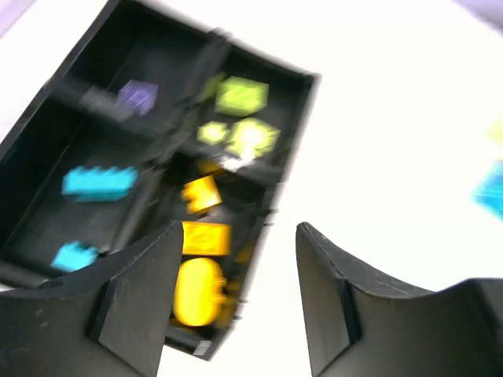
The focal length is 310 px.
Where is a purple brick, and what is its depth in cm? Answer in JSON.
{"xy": [138, 94], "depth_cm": 34.6}
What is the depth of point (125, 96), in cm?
34.3
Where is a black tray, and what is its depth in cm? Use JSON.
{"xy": [74, 126], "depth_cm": 33.2}
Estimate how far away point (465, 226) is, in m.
0.429
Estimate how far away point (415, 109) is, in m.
0.466
